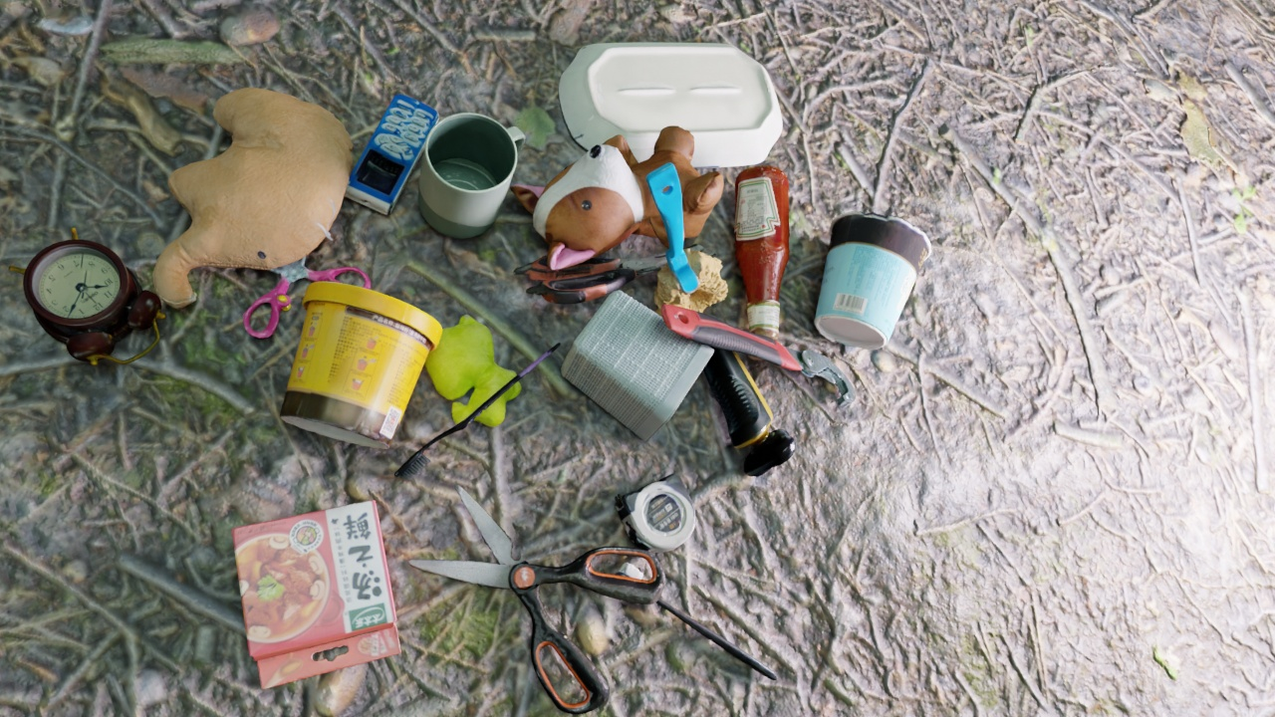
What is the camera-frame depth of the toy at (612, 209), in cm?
90.7
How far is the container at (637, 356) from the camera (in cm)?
86.8
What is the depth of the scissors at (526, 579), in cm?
80.2
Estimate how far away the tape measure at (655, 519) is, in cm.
85.5
